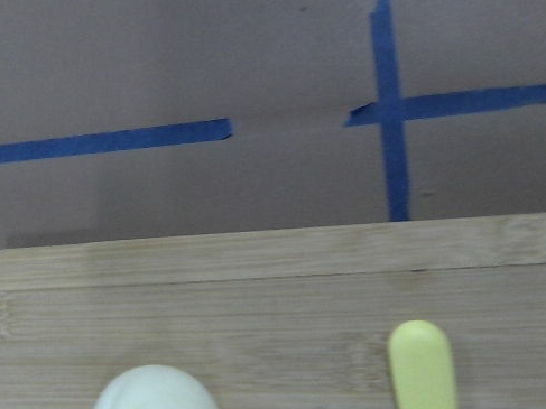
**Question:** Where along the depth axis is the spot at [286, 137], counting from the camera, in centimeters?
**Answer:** Depth: 23.3 centimeters.

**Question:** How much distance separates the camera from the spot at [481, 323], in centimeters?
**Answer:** The depth is 19.8 centimeters.

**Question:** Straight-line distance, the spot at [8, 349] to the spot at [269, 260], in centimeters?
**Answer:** My estimate is 12.8 centimeters.

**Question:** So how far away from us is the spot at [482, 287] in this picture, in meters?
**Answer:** I'd say 0.199 meters.

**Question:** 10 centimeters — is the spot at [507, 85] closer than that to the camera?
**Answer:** no

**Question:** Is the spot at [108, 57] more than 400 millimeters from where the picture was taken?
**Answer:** no

